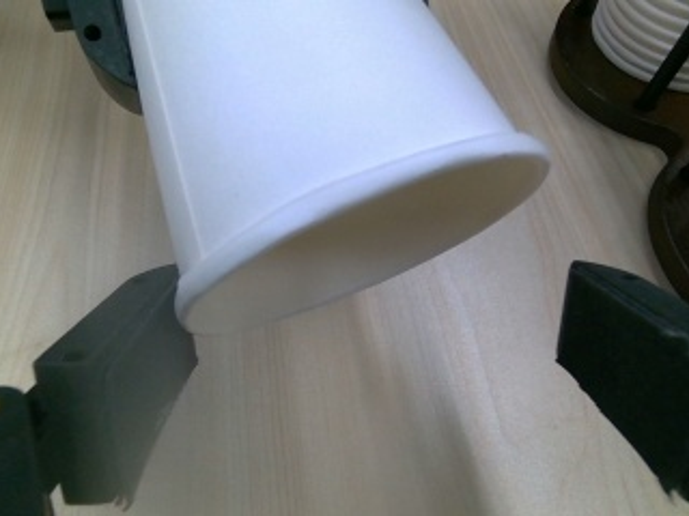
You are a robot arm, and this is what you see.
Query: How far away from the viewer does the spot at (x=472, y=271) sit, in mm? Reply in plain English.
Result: From the viewpoint of this photo, the spot at (x=472, y=271) is 177 millimeters away.
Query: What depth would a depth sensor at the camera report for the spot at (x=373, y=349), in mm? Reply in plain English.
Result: From the viewpoint of this photo, the spot at (x=373, y=349) is 165 millimeters away.
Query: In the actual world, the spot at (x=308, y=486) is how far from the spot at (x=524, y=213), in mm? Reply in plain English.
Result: The distance of the spot at (x=308, y=486) from the spot at (x=524, y=213) is about 129 millimeters.
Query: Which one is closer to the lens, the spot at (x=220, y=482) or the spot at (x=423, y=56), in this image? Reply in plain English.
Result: Between the spot at (x=220, y=482) and the spot at (x=423, y=56), the lens is nearest to the spot at (x=423, y=56).
